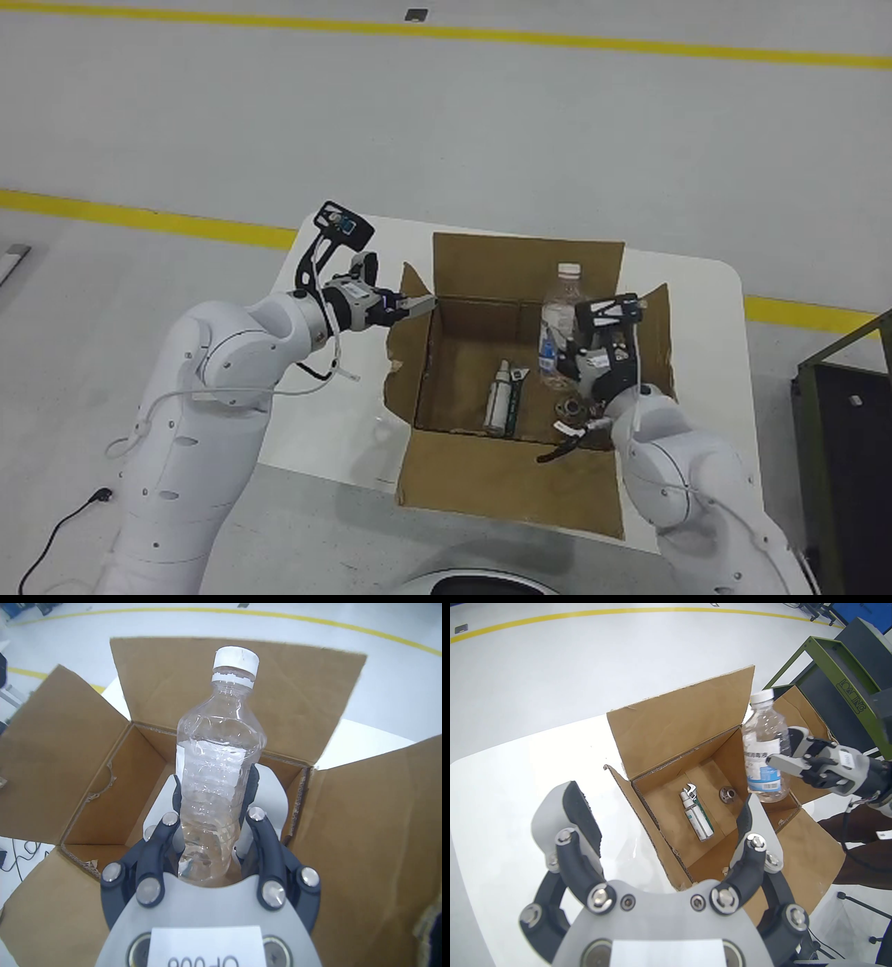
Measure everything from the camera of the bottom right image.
How wide should I open the fingers to get around the round metal flange at pixel (726,795)? (Unit: centimetres) Something like 5.5 centimetres.
Distance of the round metal flange at pixel (726,795) from the lens? (Unit: centimetres) Depth: 48.9 centimetres.
